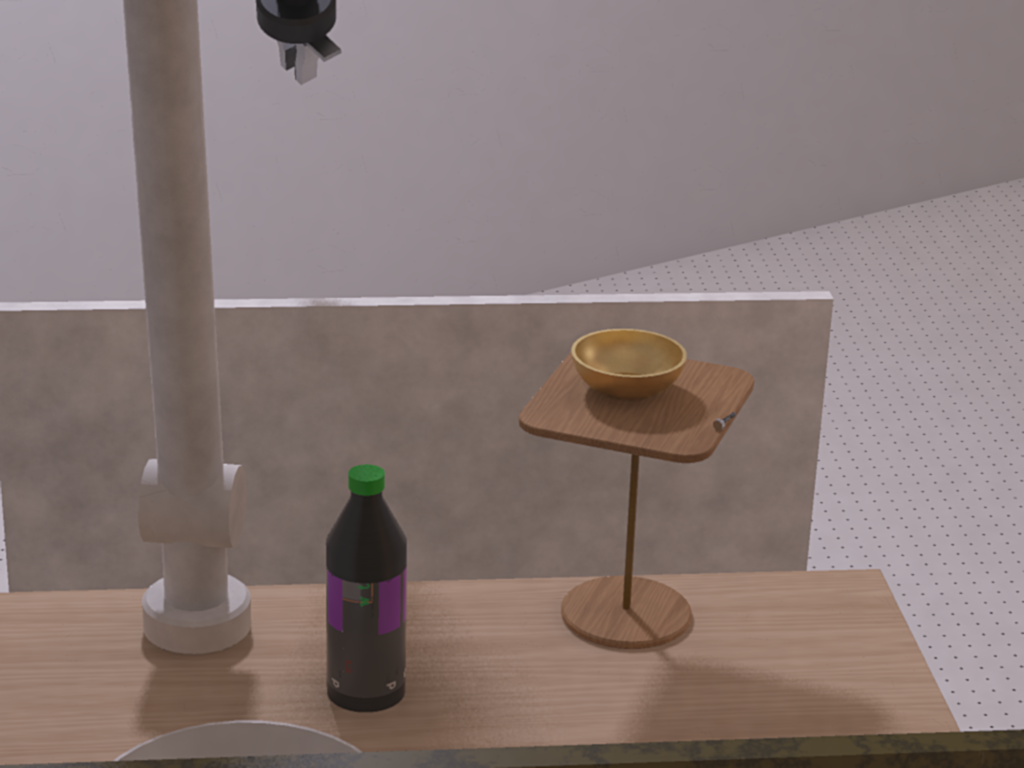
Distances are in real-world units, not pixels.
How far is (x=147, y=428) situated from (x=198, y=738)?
0.602 m

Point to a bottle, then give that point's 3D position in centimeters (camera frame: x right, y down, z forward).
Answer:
[366,599], at (-12.0, 17.7, 184.8)

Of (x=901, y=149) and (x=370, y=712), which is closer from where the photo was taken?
(x=370, y=712)

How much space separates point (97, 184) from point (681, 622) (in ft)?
8.000

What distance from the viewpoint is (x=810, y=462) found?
242.7 centimetres

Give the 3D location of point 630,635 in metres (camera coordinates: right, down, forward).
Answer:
(0.106, 0.224, 2.005)

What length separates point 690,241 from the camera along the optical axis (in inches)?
200.97

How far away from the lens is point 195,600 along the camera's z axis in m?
1.964

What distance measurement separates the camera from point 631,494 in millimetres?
1994

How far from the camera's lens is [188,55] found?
5.638ft

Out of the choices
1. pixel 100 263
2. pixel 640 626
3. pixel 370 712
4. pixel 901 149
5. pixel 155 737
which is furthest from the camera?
pixel 901 149

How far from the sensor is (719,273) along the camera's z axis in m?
5.035

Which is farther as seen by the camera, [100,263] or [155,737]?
[100,263]

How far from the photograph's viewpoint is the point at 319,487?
7.804 ft

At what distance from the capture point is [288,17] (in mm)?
2221

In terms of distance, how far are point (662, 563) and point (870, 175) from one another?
3.049 meters

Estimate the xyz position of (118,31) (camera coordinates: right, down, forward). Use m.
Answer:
(-0.719, -0.644, 4.110)

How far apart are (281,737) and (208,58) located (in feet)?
8.619
